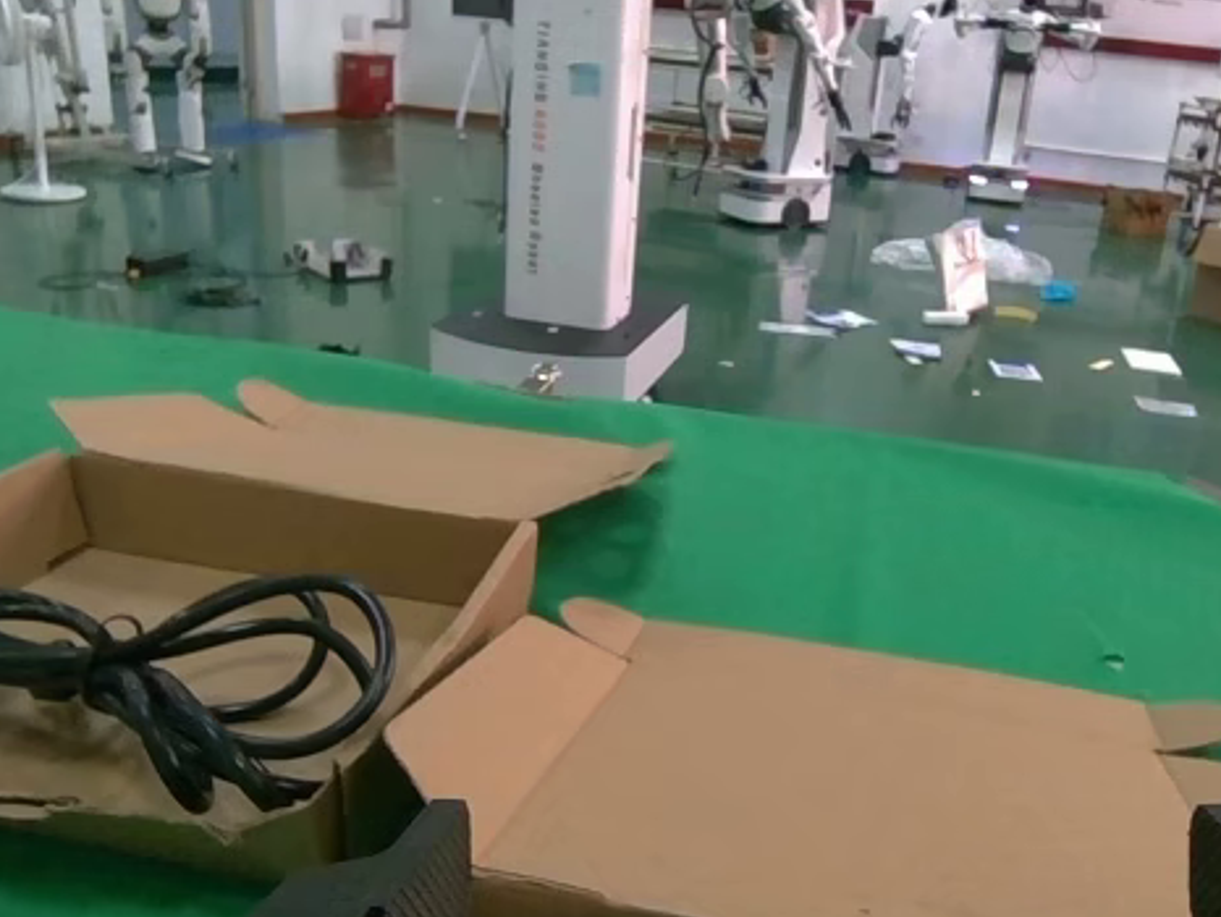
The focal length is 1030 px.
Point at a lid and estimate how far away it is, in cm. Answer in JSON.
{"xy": [365, 454], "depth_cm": 60.7}
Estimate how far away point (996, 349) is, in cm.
388.8
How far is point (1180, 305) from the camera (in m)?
4.843
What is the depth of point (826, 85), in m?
5.589
